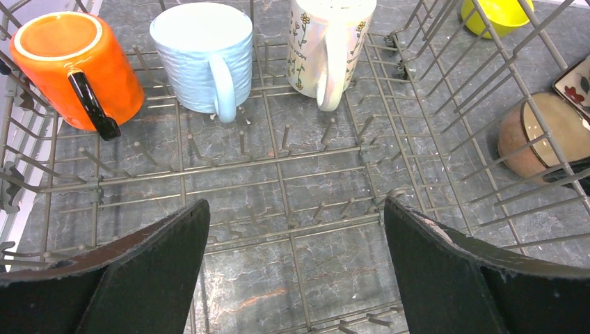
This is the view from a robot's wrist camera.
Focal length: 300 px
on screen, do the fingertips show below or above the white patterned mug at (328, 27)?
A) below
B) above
A
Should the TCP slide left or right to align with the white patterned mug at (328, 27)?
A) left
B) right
B
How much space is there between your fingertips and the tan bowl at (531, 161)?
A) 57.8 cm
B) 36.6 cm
B
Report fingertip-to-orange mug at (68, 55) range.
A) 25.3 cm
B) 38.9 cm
A
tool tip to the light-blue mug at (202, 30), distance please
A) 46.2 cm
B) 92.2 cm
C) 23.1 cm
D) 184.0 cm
C
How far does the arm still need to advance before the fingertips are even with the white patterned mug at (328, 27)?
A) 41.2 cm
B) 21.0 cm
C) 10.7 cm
B
